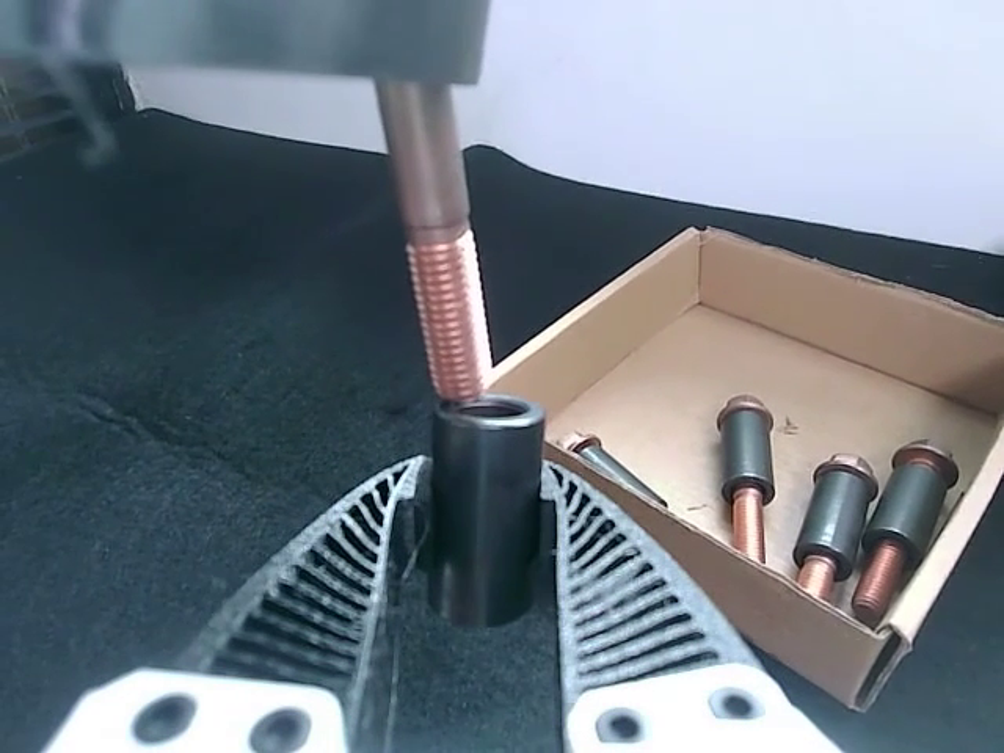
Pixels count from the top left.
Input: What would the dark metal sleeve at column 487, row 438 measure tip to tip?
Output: close to 0.04 m
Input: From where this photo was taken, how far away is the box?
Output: The camera is 0.31 m from the box.
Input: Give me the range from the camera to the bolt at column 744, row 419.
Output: Depth: 0.28 m.
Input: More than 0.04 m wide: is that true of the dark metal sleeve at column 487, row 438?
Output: No.
